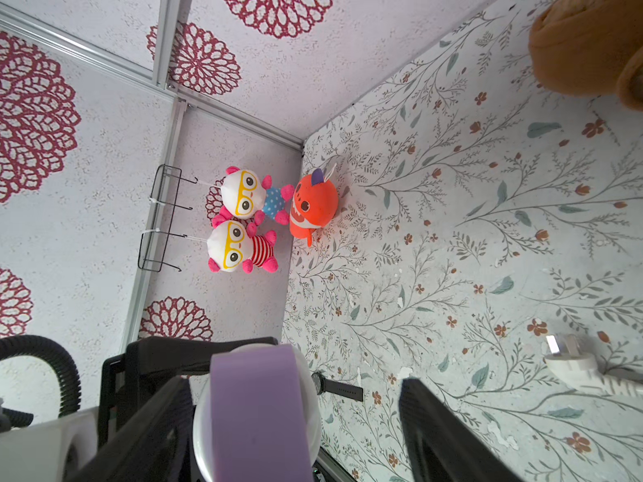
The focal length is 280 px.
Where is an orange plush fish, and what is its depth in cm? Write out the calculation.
Position in the image: (315, 199)
Edge pixels: (294, 193), (330, 220)
Apparent size = sqrt((330 - 294)^2 + (220 - 193)^2) = 45 px
True size ≈ 9.7 cm
Distance from the camera = focal length * true size / apparent size = 280 * 9.7 / 45 = 60.4 cm
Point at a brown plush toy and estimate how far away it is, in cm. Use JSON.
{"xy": [605, 45], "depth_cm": 22.8}
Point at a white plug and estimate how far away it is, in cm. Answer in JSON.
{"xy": [573, 364], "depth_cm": 23.9}
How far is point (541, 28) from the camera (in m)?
0.272
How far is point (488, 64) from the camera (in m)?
0.393
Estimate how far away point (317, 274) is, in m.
0.663
